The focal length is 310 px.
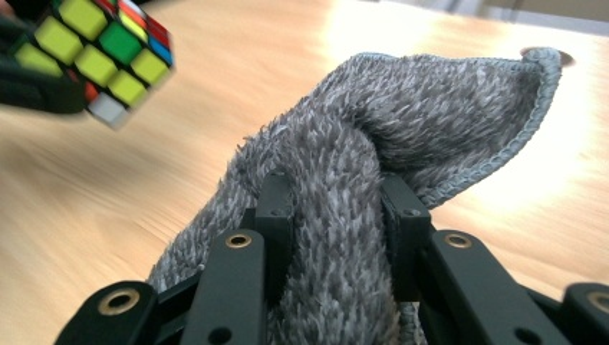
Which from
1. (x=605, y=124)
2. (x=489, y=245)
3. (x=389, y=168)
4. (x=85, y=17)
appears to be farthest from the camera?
(x=605, y=124)

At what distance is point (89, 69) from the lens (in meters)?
0.175

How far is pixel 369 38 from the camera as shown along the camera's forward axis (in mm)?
390

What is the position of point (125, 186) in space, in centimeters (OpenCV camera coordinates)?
(-13.2, 1.0, 23.0)

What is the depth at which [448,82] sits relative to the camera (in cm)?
9.5

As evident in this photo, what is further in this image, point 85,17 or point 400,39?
point 400,39

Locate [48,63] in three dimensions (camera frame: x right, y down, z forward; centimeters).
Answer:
(-13.7, -5.8, 16.6)

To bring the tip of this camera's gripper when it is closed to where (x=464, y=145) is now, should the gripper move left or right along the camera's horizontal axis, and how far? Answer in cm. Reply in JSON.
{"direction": "right", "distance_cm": 4.1}

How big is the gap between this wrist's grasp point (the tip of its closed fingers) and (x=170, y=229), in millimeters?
133

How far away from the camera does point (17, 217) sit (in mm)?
213

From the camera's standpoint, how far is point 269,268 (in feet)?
0.240

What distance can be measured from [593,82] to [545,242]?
0.218m

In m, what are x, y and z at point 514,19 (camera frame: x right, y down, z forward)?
(0.890, -0.644, 1.305)

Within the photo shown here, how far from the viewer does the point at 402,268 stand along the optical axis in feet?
0.247

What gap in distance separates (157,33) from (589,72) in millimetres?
394

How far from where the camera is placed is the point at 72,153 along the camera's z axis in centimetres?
25.9

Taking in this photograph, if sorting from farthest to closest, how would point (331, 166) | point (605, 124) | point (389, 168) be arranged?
point (605, 124) > point (389, 168) > point (331, 166)

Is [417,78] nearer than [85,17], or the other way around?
[417,78]

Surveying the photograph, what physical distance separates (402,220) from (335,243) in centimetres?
1.7

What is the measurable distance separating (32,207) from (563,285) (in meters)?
0.337

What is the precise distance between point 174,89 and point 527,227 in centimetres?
32.5

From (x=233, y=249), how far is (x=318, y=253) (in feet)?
0.064

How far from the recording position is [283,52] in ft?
1.218

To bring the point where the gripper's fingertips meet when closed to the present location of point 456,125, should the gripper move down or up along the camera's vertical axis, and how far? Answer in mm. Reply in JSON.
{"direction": "up", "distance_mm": 21}

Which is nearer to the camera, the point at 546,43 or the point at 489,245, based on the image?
the point at 489,245

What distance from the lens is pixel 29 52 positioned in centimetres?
16.2

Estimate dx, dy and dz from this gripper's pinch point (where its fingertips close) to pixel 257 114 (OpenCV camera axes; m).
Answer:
(-0.051, -0.059, 0.172)
